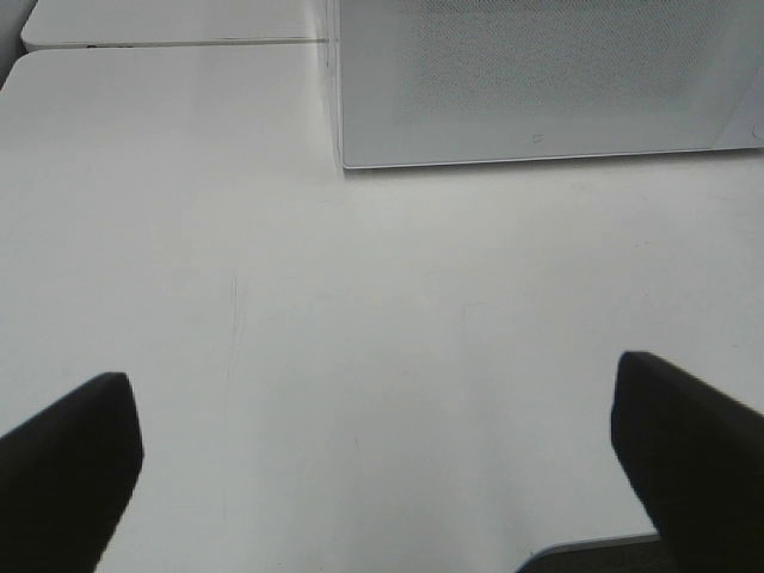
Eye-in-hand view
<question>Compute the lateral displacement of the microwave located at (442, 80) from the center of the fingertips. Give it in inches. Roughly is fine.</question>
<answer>right: 2 in</answer>
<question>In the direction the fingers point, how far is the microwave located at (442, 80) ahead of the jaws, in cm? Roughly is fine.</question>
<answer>approx. 38 cm</answer>
